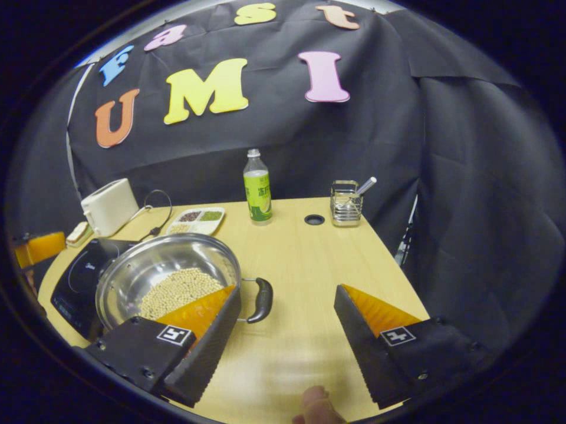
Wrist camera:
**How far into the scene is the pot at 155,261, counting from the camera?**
31.3 cm

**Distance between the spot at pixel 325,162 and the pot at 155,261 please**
67.7 cm

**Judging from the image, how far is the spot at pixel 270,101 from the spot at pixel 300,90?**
12.4 cm

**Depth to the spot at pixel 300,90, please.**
57.3 cm

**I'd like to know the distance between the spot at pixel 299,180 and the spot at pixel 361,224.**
36.6 cm

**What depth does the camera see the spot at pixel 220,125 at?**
63.3 cm

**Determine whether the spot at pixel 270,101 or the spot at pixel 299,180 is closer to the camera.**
the spot at pixel 270,101

